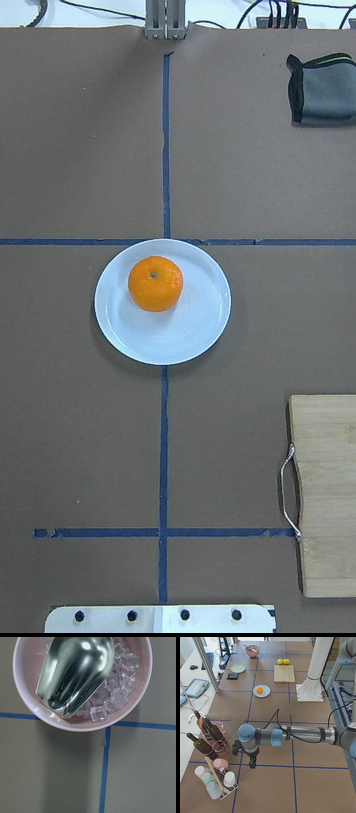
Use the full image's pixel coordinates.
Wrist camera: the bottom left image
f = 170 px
I want to know how far the surface at (28,644) is from the camera. 274 mm
I need the actual distance from the pink bowl at (26,699) to the surface at (56,705), not the on-screen one. 47 mm
Looking at this photo, is the pink bowl at (26,699) or the surface at (161,725) farther from where the picture was taken? The surface at (161,725)
Depth of the surface at (107,718) from the viewer? 279 mm
How much further from the camera does the surface at (59,777) appear to be than the surface at (56,705)? 62 mm
